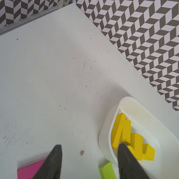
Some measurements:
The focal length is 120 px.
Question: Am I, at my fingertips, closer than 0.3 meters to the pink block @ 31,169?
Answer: Yes

